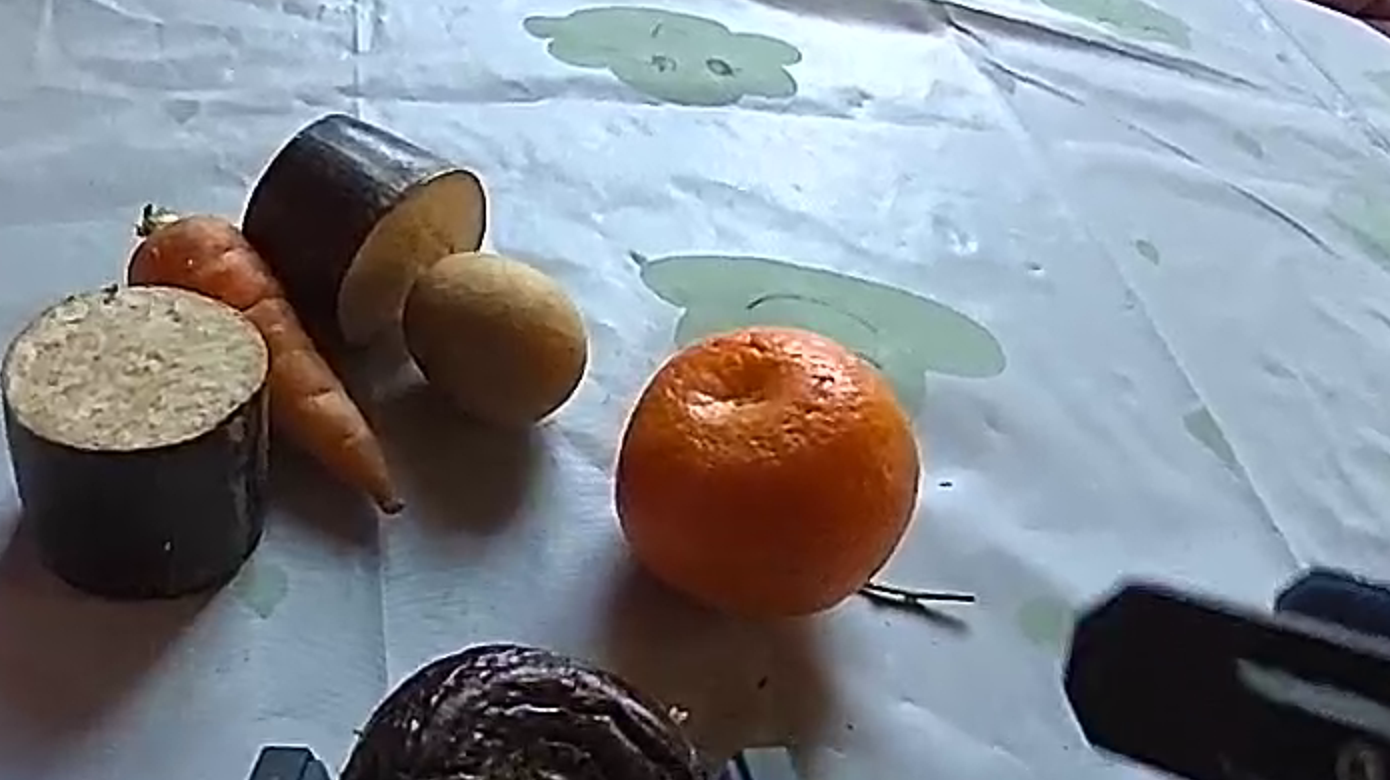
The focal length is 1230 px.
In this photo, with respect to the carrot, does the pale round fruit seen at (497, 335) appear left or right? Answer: Right.
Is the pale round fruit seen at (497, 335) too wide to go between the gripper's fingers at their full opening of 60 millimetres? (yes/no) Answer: No.
